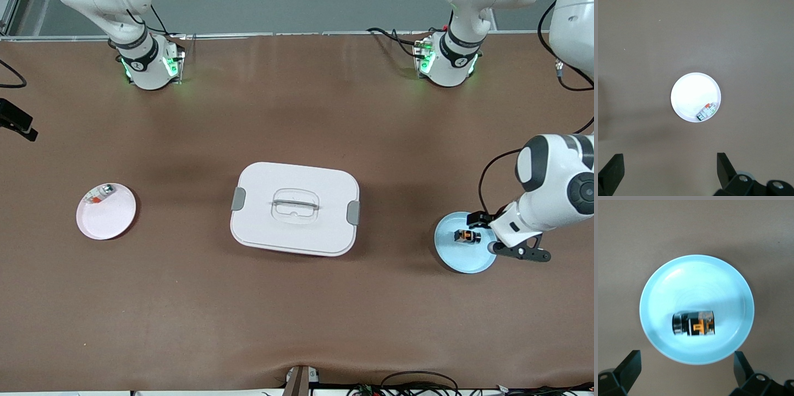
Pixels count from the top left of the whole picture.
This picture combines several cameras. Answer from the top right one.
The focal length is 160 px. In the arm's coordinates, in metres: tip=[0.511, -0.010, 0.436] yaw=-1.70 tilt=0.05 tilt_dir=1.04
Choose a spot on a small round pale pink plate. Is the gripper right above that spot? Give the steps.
Small round pale pink plate: at (690, 92)
Going straight down, the gripper lands at: (682, 103)
Error right in the image ≈ 0.031 m
Error up in the image ≈ 0.042 m
Image right, in the arm's axes = (cos(yaw), sin(yaw)) = (cos(-1.70), sin(-1.70)) = (-0.129, -0.992)
Image up, in the arm's axes = (-sin(yaw), cos(yaw)) = (0.992, -0.129)
Move = error right × image right + error up × image up = 0.031 × (-0.129, -0.992) + 0.042 × (0.992, -0.129) = (0.038, -0.036) m
Goal = tip + move = (0.511, -0.010) + (0.038, -0.036) = (0.549, -0.046) m
Length of the move = √(0.038² + (-0.036)²) = 0.052 m
Lined up (within 0.02 m)? 0.052 ≥ 0.02, so no
